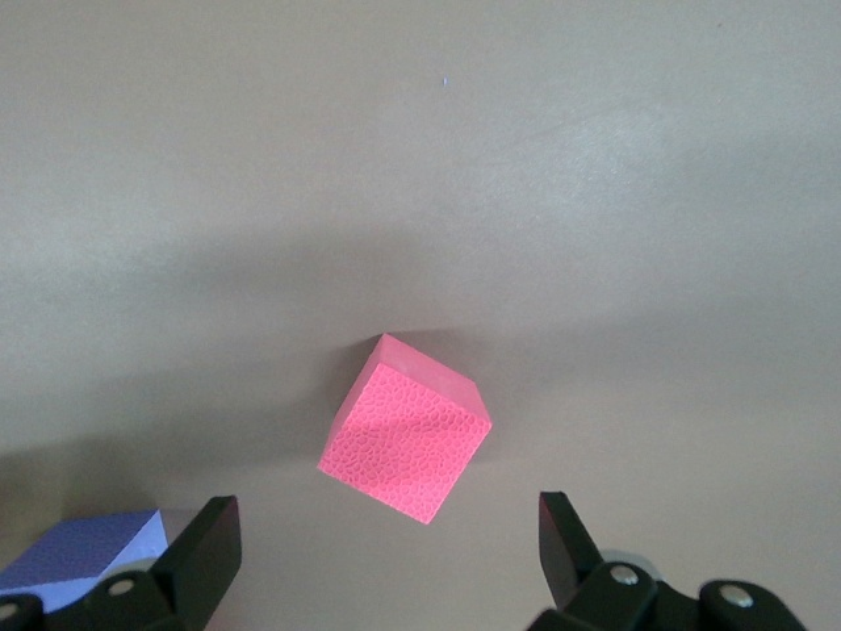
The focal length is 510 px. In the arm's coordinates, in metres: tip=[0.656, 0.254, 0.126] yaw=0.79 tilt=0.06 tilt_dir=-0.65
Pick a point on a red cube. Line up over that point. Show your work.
Red cube: pixel (405, 444)
Going straight down, the gripper lands at: (397, 422)
Offset right in the picture ≈ 0.003 m
Offset up in the picture ≈ -0.011 m
Picture right, in the arm's axes = (cos(yaw), sin(yaw)) = (cos(0.79), sin(0.79)) = (0.704, 0.710)
Picture up, in the arm's axes = (-sin(yaw), cos(yaw)) = (-0.710, 0.704)
Move = offset right · picture right + offset up · picture up = 0.003 · (0.704, 0.710) + (-0.011) · (-0.710, 0.704) = (0.010, -0.006) m
Goal = tip + move = (0.656, 0.254) + (0.010, -0.006) = (0.666, 0.248) m
Distance to move = √(0.010² + (-0.006)²) = 0.012 m
Lined up before the move (within 0.02 m)? 0.012 < 0.02, so yes
